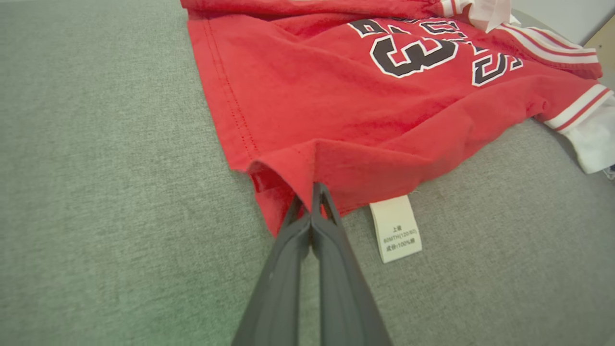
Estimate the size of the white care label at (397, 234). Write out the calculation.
Actual size ≈ 3.1 cm
Edge pixels: (389, 199), (403, 257)
Size in pixels = √((403 − 389)² + (257 − 199)²) = 60 px
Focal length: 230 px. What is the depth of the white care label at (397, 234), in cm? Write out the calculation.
Distance = focal length × actual size / size in pixels = 230 × 3.1 / 60 = 11.9 cm
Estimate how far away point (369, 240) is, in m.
0.12
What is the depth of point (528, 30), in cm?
25.4
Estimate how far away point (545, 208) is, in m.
0.15
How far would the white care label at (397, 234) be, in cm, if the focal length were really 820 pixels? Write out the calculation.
Distance = focal length × actual size / size in pixels = 820 × 3.1 / 60 = 42.4 cm
